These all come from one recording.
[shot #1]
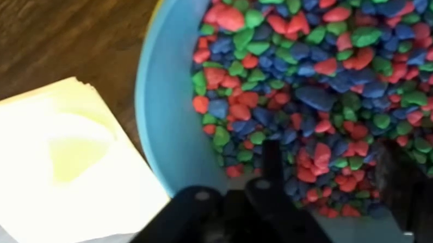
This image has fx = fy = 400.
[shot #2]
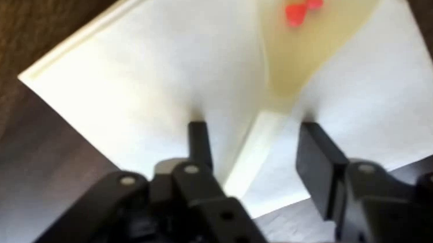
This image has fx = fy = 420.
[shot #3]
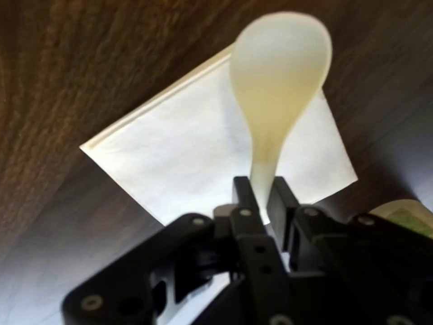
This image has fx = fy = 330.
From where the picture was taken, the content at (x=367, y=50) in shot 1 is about 14.6 centimetres away.
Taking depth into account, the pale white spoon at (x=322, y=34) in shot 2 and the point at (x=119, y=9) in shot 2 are 6.8 centimetres apart.
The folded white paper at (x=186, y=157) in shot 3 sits 19.1 centimetres from the camera.
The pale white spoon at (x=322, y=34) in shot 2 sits 14.5 centimetres from the camera.
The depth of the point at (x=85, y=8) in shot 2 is 13.4 centimetres.
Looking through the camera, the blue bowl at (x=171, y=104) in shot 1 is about 15.6 centimetres away.
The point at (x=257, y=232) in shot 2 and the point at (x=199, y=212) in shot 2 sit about 1.4 centimetres from each other.
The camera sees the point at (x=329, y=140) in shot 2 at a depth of 15.4 centimetres.
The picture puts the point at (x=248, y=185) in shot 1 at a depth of 12.5 centimetres.
